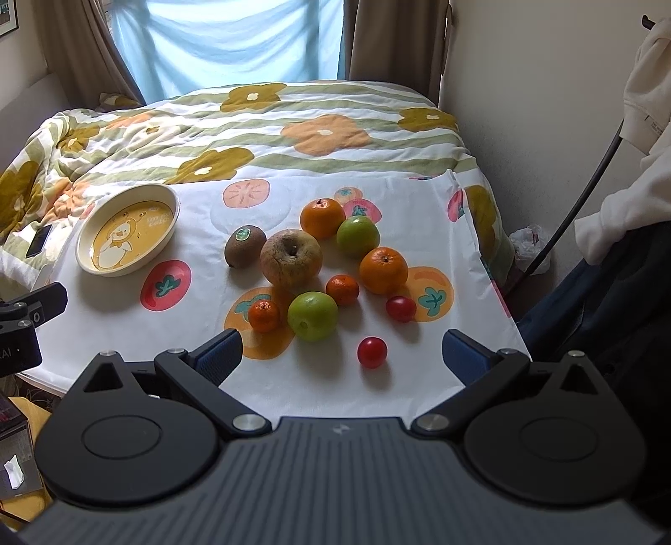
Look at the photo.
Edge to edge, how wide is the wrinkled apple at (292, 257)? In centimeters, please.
7.3 cm

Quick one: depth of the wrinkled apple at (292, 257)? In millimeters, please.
351 mm

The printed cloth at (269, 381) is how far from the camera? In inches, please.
12.2 in

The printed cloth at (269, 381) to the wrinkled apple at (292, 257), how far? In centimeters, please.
14.0 cm

